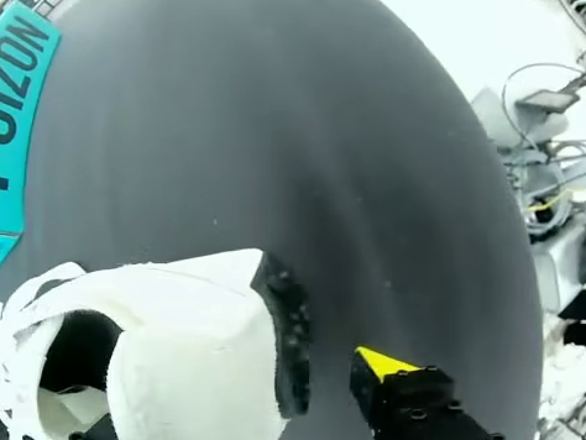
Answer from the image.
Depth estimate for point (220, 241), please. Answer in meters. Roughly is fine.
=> 0.14
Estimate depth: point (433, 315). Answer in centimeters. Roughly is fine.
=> 12
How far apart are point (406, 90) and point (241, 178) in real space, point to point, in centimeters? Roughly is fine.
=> 12
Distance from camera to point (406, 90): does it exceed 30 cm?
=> no
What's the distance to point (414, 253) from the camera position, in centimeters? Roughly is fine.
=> 13
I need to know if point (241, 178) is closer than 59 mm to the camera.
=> no
